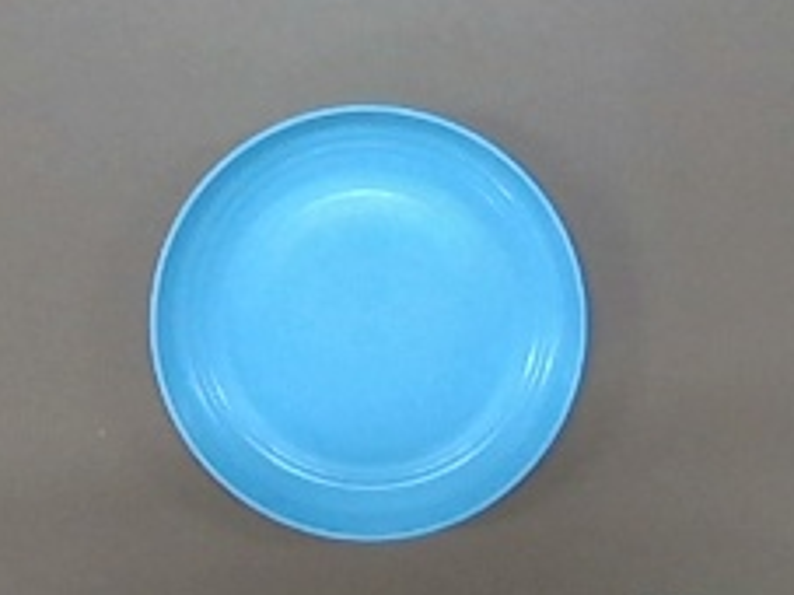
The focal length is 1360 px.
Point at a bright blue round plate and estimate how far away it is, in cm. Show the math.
Location: (365, 295)
Edges: (369, 106), (369, 540)
Apparent span = 540 - 106 = 434 px
Actual span ≈ 19.7 cm
Depth = focal length × actual span / apparent span = 1360 × 19.7 / 434 = 61.7 cm
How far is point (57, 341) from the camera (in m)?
0.642
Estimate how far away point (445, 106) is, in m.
0.635
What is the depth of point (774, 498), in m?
0.628
